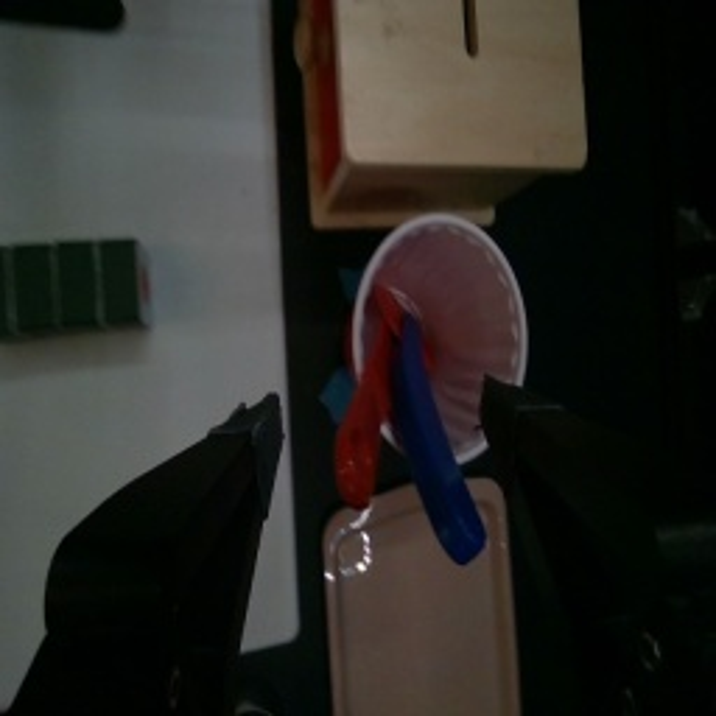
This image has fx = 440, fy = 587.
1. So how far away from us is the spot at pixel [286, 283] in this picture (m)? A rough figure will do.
about 0.32 metres
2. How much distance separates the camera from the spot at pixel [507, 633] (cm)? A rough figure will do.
about 36 centimetres
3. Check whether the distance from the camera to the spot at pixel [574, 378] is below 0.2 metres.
no
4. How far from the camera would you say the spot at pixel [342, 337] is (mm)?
about 335 millimetres
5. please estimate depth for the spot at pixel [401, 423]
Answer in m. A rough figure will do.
about 0.24 metres
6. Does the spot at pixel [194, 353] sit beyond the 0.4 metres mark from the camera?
no
